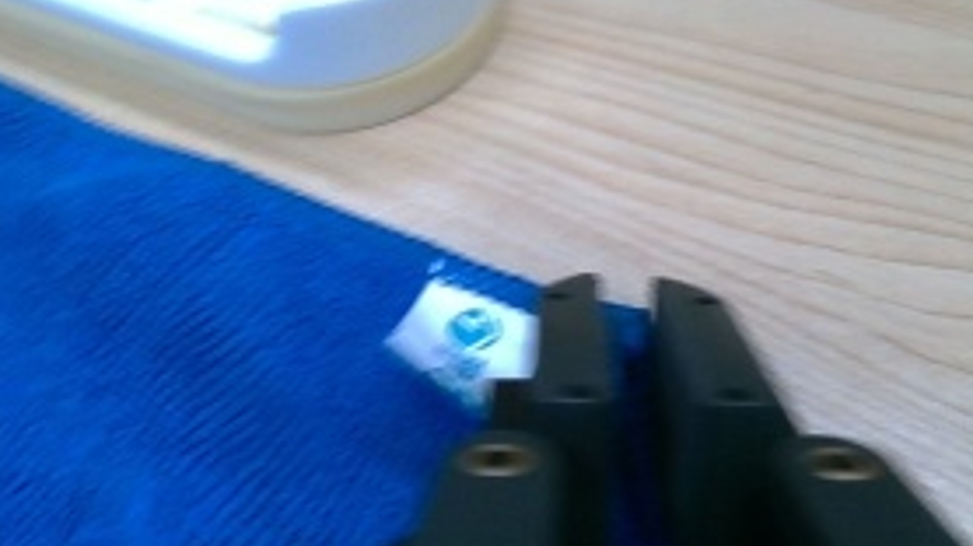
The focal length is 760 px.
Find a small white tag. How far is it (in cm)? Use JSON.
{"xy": [463, 337], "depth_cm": 11.5}
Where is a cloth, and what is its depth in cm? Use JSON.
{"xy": [127, 411], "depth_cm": 11.1}
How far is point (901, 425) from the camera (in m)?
0.112
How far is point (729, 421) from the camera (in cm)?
7.6
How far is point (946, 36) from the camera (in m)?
0.154
